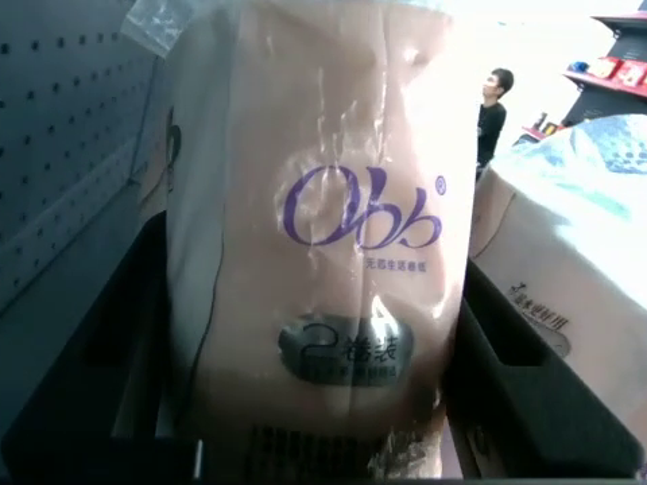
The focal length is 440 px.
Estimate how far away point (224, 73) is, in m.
0.083
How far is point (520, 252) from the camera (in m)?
0.152
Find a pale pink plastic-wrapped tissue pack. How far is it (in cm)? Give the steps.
Location: (312, 170)
Edges: (169, 239), (467, 239)
Size in the image = 467 - 169 = 298 px
True size ≈ 6.1 cm
Depth = focal length * true size / size in the image = 440 * 6.1 / 298 = 9.0 cm
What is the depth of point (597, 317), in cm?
11.8
